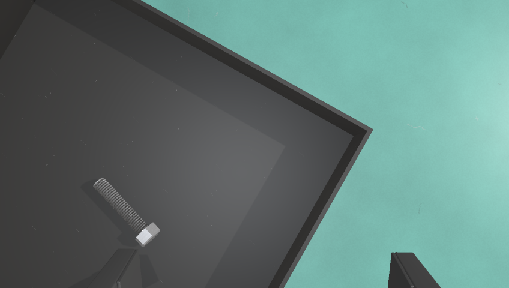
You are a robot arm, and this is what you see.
What's the horizontal offset of the tray at x=159, y=147 from the tool tip in this view? Reply in plain English.
=> 2.5 in to the left, more or less.
How far past the fingertips, in the pointing direction, is the tray at x=159, y=147? Reply in plain English.
=> 4.2 in or so.
on the wrist cam picture how far up or down is the tray at x=159, y=147 from where the fingers aim
Reply in plain English.
=> You need 0.5 in up.
From the wrist camera view, is the bolt at x=127, y=213 on the gripper's left side? Return a boolean.
=> true
What is the forward (approach-axis) distance from the jaw tips to the bolt at x=127, y=213? Reply in plain English.
=> 3.3 in or so.
How far vertically does point x=32, y=272 sit from the gripper's forward line, in the gripper's own frame? Reply in plain English.
=> That's 2.3 in down, gripper frame.
Relative to the gripper, is point x=340, y=80 on the left? Return a boolean.
=> false
